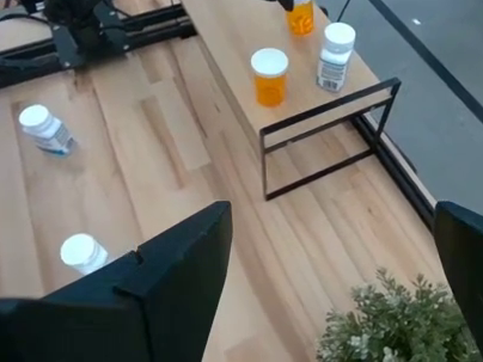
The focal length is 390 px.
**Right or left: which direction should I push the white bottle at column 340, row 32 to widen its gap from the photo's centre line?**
Right

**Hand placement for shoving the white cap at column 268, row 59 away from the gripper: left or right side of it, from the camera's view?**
Right

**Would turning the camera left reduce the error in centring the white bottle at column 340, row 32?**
No

